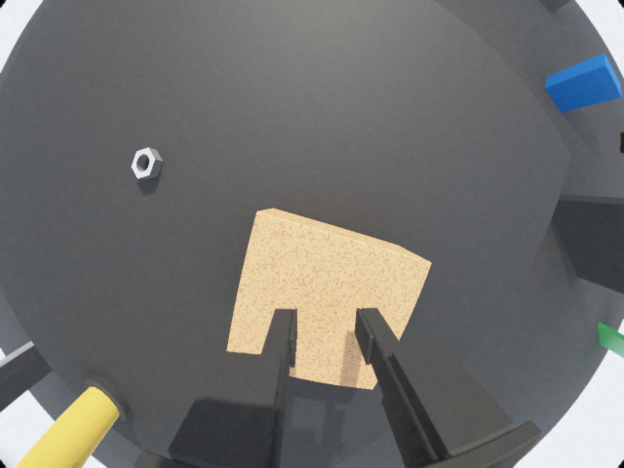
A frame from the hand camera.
### From this vantage point, how far off is the nut at (141, 161)?
(A) 0.376 metres
(B) 0.178 metres
(B) 0.178 metres

### From this vantage point, how far off is the box at (322, 292)?
(A) 0.031 metres
(B) 0.065 metres
(C) 0.136 metres
(D) 0.286 metres
(C) 0.136 metres

### From this vantage point, how far off is point (110, 283)?
(A) 0.074 metres
(B) 0.200 metres
(C) 0.122 metres
(D) 0.327 metres
(B) 0.200 metres

### From this vantage point, how far off is point (343, 346)?
(A) 0.366 metres
(B) 0.088 metres
(C) 0.141 metres
(D) 0.227 metres
(C) 0.141 metres

### From this vantage point, how far off is point (276, 217)?
(A) 0.130 metres
(B) 0.063 metres
(C) 0.268 metres
(A) 0.130 metres

